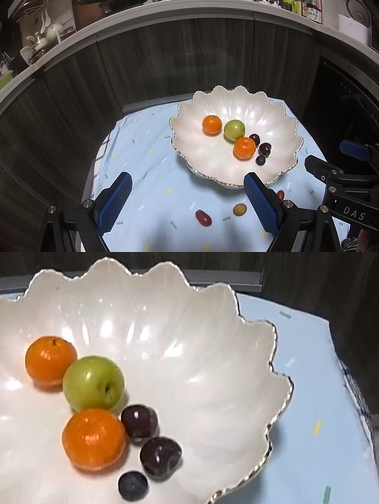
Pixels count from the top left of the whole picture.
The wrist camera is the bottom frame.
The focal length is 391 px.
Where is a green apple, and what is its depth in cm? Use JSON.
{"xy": [93, 383], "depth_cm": 29.5}
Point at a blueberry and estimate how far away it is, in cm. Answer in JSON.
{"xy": [133, 485], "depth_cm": 26.8}
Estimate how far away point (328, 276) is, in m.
0.578
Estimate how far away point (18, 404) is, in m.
0.333
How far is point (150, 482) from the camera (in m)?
0.282
